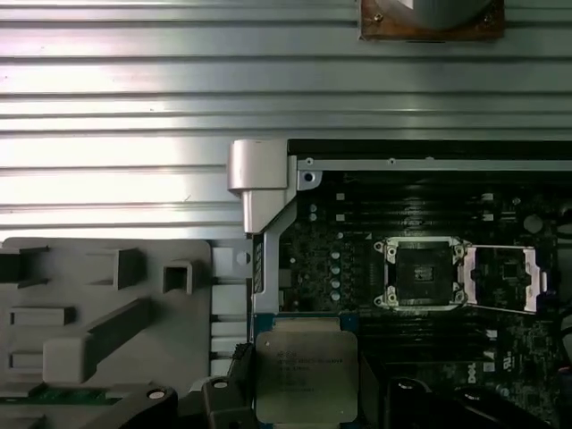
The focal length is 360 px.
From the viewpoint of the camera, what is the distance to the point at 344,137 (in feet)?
1.262

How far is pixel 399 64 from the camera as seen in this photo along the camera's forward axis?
1.273 ft

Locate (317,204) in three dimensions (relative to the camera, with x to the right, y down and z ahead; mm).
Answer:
(33, -15, 362)

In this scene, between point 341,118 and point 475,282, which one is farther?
point 341,118

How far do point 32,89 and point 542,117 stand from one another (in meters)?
0.559

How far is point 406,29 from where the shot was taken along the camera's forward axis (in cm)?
38.0

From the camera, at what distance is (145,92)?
37.9 centimetres

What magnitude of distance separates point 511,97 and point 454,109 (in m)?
0.067

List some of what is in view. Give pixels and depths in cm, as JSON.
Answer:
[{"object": "black socket", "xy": [422, 273], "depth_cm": 36.0}, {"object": "dark board", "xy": [357, 232], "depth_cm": 36.1}]

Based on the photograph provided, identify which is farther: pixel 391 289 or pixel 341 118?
pixel 341 118

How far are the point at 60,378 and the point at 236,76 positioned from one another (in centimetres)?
31.5

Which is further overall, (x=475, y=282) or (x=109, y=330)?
(x=475, y=282)

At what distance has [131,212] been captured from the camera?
1.235 ft

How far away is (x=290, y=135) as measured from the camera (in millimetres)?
382

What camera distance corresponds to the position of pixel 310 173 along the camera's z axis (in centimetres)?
21.4

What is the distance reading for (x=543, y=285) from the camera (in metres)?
0.309

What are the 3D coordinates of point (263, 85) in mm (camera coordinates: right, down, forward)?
(-23, -145, 383)

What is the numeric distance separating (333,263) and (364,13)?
0.885ft
